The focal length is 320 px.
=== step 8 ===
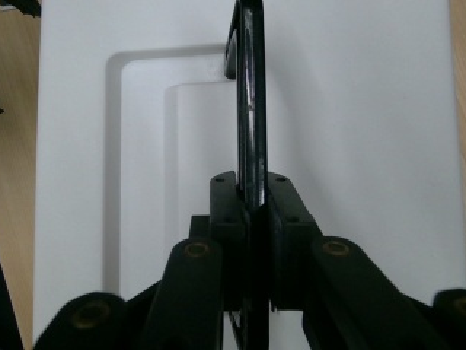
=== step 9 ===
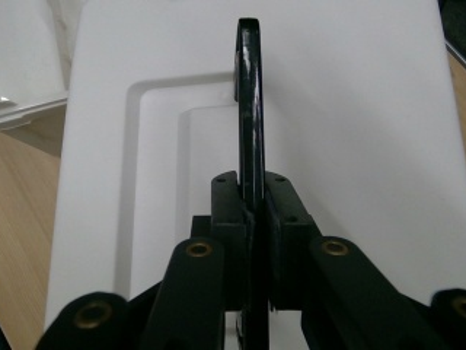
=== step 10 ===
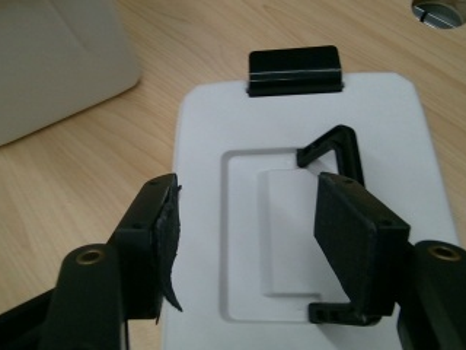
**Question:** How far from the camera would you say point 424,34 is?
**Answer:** In this image, the depth of point 424,34 is roughly 276 mm.

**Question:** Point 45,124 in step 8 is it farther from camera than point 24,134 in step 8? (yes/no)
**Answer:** No.

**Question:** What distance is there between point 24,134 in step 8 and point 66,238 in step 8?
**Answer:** Straight-line distance, point 24,134 in step 8 to point 66,238 in step 8: 197 mm.

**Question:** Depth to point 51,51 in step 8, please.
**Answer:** Point 51,51 in step 8 is at a depth of 163 mm.

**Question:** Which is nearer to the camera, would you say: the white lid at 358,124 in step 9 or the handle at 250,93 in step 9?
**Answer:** Between the white lid at 358,124 in step 9 and the handle at 250,93 in step 9, the one closer to the camera is the handle.

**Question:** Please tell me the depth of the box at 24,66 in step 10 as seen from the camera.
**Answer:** The distance between the lens and the box at 24,66 in step 10 is 215 mm.

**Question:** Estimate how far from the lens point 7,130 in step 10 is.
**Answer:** Measured from the camera, point 7,130 in step 10 is 256 mm away.

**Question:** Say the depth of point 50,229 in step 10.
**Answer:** Seen from the camera, point 50,229 in step 10 lies at a depth of 241 mm.

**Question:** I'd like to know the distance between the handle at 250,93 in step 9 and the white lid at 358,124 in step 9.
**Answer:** The white lid at 358,124 in step 9 lies at a distance from the handle at 250,93 in step 9 of about 76 mm.

